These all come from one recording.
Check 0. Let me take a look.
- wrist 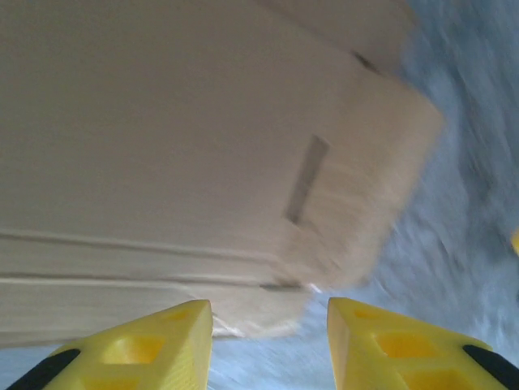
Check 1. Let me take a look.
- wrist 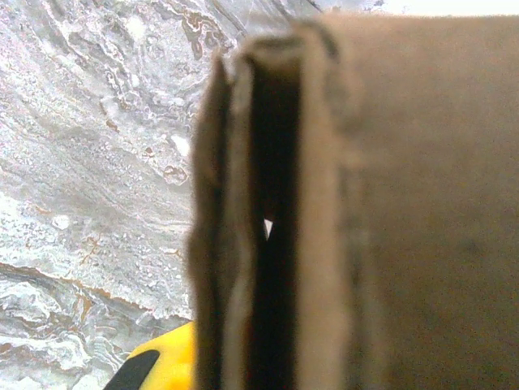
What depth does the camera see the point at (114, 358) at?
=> 23.7 cm
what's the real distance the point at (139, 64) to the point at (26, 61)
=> 8.0 cm
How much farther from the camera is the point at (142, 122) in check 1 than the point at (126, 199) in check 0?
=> 9.7 cm
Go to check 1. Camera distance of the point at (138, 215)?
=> 25.8 cm
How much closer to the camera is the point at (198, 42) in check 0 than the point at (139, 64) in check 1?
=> 11.0 cm
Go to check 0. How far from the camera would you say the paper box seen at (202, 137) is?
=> 17.7 cm
